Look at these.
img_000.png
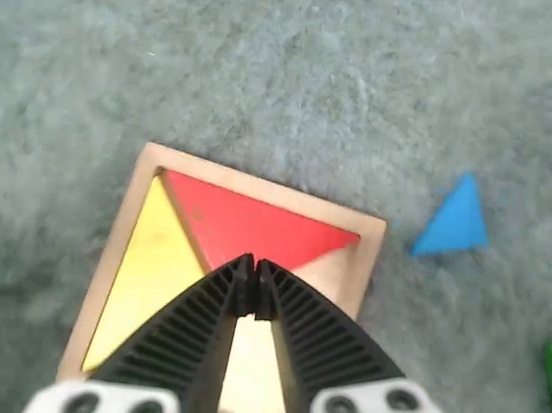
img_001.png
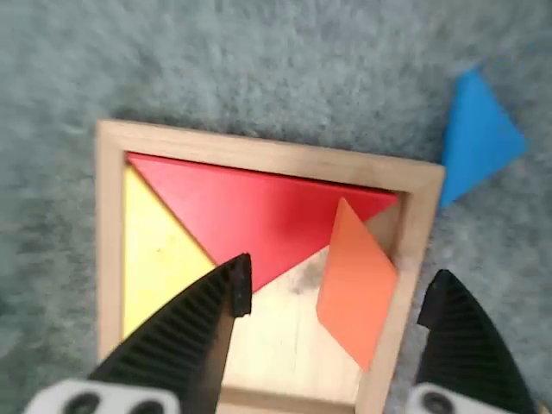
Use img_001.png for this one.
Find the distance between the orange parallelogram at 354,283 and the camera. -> around 0.143 m
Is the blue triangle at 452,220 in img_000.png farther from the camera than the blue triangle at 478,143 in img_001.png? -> yes
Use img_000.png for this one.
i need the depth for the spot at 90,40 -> around 0.207 m
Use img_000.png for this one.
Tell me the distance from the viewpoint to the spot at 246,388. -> around 0.184 m
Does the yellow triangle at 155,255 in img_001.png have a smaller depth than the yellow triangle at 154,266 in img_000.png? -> yes
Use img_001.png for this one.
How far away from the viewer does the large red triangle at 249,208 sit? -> around 0.140 m
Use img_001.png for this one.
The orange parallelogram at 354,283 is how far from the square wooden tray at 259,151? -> around 0.059 m
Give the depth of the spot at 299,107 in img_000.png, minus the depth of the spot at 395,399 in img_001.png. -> 0.028 m
